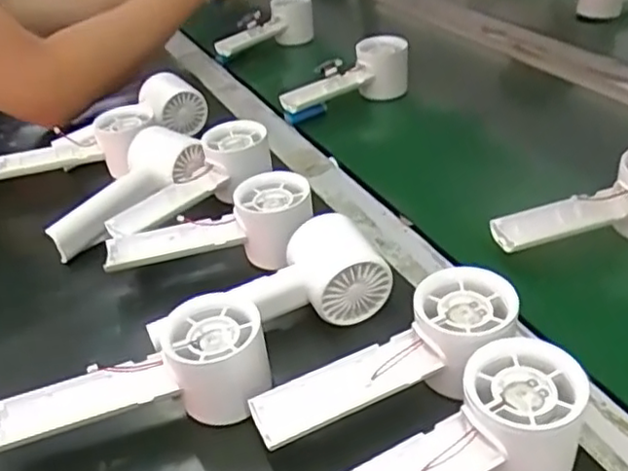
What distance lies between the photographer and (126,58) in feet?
3.154

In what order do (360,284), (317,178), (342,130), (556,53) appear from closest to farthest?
(360,284)
(317,178)
(342,130)
(556,53)

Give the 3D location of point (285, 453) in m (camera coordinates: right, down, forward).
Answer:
(-0.016, 0.126, 0.374)

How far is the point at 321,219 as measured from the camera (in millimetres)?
443

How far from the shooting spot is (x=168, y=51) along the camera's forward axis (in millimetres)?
870

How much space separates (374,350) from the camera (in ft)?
1.240

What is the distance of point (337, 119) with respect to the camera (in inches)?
28.94

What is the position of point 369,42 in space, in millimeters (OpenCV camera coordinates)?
(64, -224, 748)

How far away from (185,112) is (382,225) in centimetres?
27.8

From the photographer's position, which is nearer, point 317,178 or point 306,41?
point 317,178

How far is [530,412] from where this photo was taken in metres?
0.307

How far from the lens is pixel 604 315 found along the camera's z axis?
0.494 m

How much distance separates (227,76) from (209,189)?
1.220 feet

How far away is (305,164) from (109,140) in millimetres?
186

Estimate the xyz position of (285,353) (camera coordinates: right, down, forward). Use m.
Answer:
(-0.020, 0.082, 0.447)

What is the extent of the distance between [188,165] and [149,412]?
0.235 metres

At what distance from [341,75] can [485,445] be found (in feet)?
1.644

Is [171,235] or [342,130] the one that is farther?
[342,130]

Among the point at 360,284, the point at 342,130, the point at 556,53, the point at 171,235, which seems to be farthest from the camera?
the point at 556,53

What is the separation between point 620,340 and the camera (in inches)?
19.57

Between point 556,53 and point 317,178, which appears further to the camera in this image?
point 556,53

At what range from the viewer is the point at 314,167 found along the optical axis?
618mm

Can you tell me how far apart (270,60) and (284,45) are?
32 millimetres
